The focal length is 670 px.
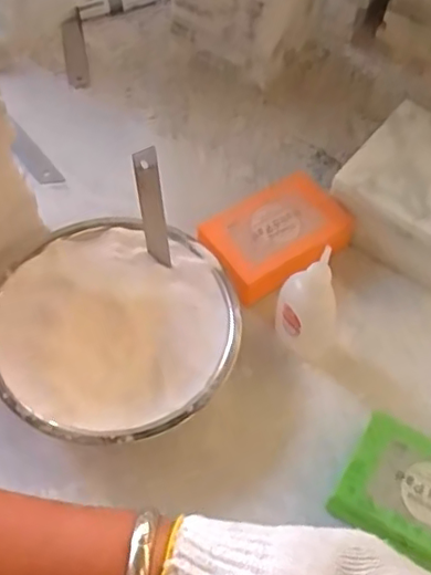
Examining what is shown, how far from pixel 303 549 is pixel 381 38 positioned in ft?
1.622

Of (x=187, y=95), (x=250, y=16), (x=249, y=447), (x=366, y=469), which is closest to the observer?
(x=366, y=469)

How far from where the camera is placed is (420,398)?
427 millimetres

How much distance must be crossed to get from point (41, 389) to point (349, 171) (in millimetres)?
249

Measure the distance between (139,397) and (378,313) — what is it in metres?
0.177

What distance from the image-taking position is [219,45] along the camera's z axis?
583 mm

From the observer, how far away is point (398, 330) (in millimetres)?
456

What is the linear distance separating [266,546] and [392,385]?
0.532ft

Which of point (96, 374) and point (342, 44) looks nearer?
point (96, 374)

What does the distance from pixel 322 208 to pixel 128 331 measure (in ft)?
0.533

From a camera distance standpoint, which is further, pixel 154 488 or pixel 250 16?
pixel 250 16

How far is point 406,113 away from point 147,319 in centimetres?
24.7

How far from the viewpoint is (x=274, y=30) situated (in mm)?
544

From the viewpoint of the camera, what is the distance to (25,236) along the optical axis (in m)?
0.471

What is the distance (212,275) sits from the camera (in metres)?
0.426

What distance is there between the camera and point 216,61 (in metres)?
0.599

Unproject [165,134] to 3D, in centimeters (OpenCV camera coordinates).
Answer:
(-4.2, -12.7, 55.4)

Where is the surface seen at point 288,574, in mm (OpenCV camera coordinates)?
(32, 124, 294)

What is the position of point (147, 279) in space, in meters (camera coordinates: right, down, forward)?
(-0.044, -0.006, 0.436)

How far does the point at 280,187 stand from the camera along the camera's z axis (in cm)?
47.9

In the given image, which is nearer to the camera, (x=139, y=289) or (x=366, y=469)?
(x=366, y=469)

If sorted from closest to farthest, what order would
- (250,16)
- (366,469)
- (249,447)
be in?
(366,469) < (249,447) < (250,16)

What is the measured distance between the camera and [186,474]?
0.404 metres
